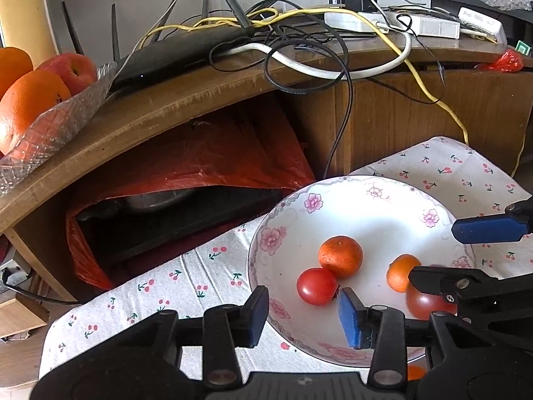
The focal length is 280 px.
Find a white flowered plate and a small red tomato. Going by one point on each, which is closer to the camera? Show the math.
White flowered plate: pixel (378, 200), depth ≈ 26.8 cm
Small red tomato: pixel (316, 286), depth ≈ 20.2 cm
Comparison: 20.2 < 26.8
Closer to the camera: small red tomato
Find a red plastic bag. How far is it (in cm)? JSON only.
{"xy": [188, 165], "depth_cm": 29.5}
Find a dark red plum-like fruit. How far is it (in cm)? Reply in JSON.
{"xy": [429, 302], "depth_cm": 16.7}
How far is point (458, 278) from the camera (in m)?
0.128
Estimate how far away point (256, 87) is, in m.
0.222
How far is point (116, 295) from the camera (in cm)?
22.8
